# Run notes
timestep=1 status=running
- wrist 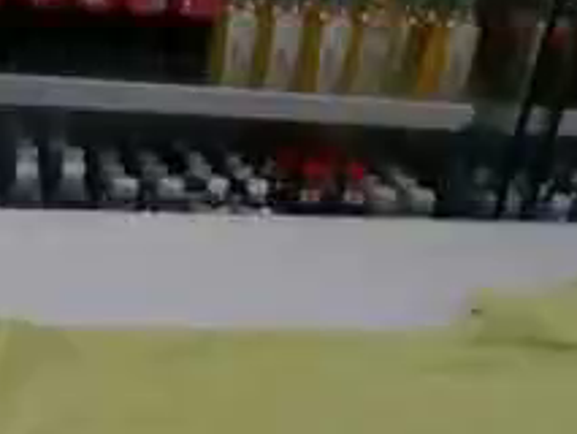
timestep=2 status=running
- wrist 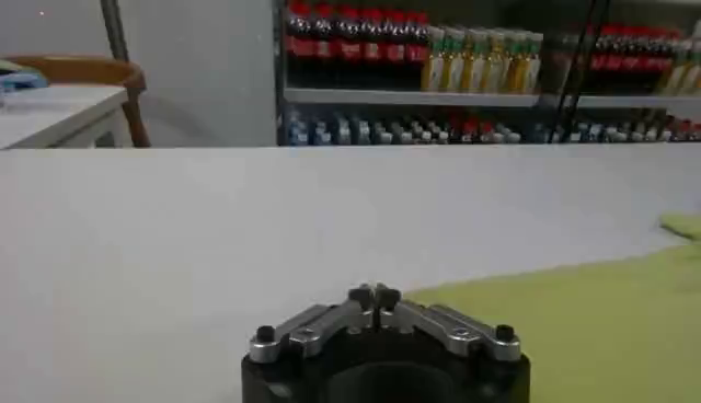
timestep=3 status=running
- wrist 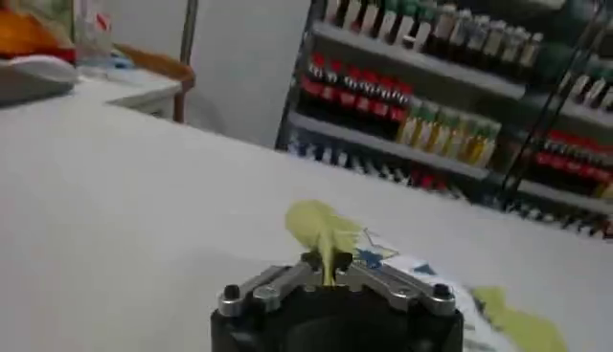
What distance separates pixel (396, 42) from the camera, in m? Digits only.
1.23
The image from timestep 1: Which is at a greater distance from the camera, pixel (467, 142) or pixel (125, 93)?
pixel (467, 142)
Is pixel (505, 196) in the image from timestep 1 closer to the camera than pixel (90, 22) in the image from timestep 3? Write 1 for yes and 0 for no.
0
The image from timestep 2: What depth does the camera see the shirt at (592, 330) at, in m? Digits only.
0.21
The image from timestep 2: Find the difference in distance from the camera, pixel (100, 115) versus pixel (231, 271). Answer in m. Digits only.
0.39
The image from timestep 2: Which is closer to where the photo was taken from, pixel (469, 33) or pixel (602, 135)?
pixel (469, 33)
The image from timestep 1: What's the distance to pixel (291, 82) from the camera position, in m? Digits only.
1.39
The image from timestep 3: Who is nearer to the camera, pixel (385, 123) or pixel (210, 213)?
pixel (210, 213)
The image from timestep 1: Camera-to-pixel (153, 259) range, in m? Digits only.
0.51
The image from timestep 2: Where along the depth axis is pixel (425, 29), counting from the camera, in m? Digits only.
1.14
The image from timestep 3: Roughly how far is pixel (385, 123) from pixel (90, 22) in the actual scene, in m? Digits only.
1.04
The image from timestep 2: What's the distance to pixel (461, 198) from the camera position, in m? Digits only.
0.36
